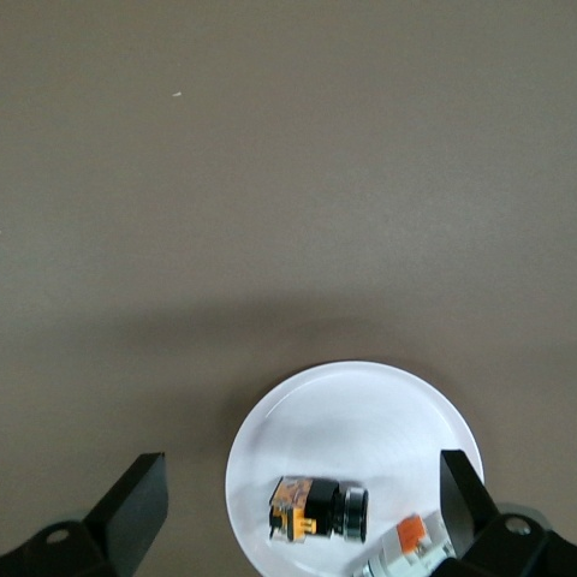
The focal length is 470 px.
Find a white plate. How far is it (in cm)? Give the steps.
Location: (367, 423)
Opposite edges: (235, 537), (437, 390)
Span in pixels = √((437 - 235)² + (537 - 390)²) = 250 px
True span ≈ 17.9 cm
Distance from the camera = focal length × true span / span in pixels = 470 × 17.9 / 250 = 33.7 cm
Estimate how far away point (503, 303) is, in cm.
34.2
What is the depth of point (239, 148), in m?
0.338
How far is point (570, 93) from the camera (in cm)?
33.4
